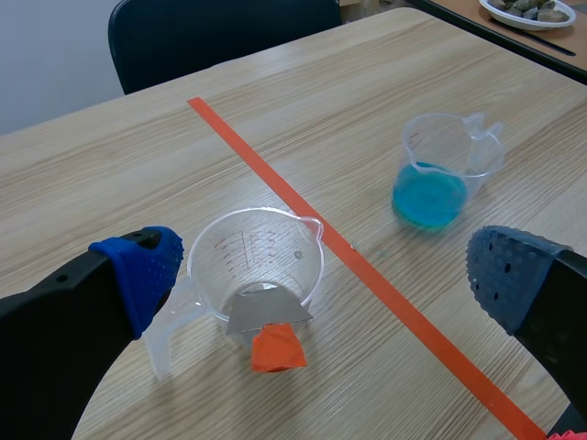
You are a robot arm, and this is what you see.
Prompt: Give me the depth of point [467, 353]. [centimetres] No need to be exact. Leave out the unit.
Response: 30

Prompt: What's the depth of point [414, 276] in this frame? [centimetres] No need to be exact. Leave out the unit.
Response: 35

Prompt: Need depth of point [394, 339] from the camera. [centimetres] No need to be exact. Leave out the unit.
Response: 31

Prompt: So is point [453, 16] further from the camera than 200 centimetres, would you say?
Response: No.

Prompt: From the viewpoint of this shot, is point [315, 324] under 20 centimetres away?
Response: No.

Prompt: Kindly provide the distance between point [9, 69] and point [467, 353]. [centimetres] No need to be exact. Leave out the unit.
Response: 104

